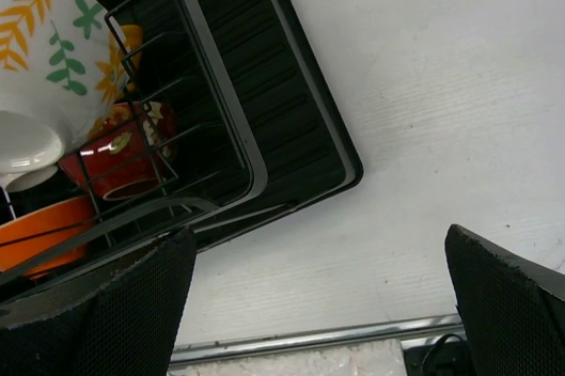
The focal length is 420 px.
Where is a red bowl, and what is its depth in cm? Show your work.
Position in the image: (120, 142)
Endpoints: (94, 191), (169, 107)
Size in pixels = sqrt((169 - 94)^2 + (191 - 107)^2) = 113 px
Actual size: about 10.5 cm
Depth = focal length * actual size / size in pixels = 420 * 10.5 / 113 = 39.0 cm
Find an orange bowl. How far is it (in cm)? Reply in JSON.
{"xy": [75, 212], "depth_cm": 41.9}
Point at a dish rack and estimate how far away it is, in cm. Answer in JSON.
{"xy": [224, 179], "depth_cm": 46.0}
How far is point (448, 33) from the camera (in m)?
0.433
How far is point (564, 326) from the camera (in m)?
0.077
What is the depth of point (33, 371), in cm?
6.5
